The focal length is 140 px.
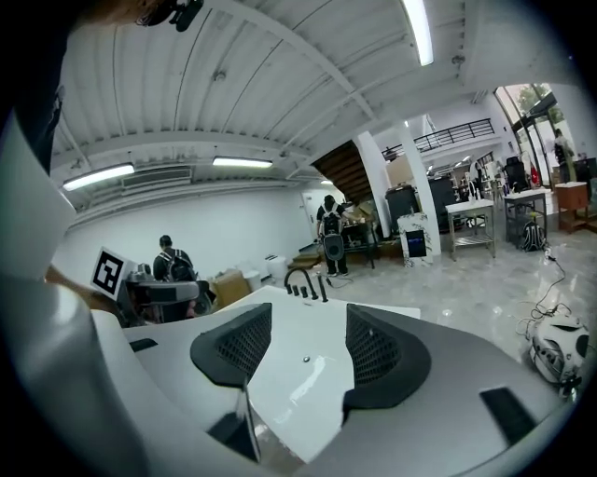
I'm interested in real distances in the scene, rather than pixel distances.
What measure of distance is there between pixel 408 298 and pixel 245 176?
14.032ft

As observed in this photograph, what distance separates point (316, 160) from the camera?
3552mm

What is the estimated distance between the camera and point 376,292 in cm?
171.6

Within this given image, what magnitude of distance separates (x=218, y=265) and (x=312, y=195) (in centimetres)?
425.6

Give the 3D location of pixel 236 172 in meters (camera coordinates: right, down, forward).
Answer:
(-1.733, -1.668, 3.129)

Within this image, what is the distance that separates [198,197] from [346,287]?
11.818 ft

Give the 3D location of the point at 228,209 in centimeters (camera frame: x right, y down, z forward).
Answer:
(-193.6, -75.5, 321.4)

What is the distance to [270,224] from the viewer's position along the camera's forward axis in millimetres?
4041

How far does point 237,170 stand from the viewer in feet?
10.029

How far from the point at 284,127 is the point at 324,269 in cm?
298.3

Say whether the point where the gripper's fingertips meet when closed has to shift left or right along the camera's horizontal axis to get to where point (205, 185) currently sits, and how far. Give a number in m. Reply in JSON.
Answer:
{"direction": "left", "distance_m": 2.069}

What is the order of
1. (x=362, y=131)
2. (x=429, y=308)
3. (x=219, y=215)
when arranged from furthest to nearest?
(x=219, y=215), (x=362, y=131), (x=429, y=308)

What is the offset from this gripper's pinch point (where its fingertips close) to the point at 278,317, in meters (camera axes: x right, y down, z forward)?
(-0.237, 0.642, 1.047)

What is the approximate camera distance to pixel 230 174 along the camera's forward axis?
10.267 feet

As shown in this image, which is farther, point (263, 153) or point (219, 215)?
point (219, 215)

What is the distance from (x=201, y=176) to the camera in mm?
2660

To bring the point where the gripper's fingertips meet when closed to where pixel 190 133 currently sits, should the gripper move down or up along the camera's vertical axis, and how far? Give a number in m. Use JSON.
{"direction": "up", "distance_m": 1.528}

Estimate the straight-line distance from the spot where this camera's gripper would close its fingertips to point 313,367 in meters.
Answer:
1.153

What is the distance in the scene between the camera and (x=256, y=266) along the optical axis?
3.554 m

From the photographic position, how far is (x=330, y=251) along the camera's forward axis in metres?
2.553

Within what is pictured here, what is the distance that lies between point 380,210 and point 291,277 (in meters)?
2.504

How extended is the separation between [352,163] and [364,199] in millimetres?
1035

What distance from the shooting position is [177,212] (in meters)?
2.383

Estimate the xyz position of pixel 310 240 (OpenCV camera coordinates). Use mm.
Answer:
(157, 52, 5099)

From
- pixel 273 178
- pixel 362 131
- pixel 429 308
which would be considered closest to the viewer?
pixel 429 308

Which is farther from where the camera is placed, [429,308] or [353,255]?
[353,255]

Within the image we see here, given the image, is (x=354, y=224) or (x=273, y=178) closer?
(x=354, y=224)
